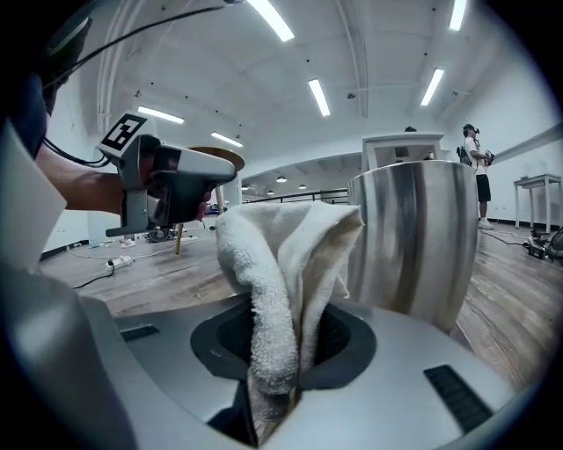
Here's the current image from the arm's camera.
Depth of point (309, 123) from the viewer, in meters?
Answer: 3.970 m
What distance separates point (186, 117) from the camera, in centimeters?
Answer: 283.6 cm
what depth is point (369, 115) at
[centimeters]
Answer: 307.1 cm
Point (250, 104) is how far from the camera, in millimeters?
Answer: 3060 mm
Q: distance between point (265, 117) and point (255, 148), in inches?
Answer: 63.4 in
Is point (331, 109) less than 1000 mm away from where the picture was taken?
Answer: no
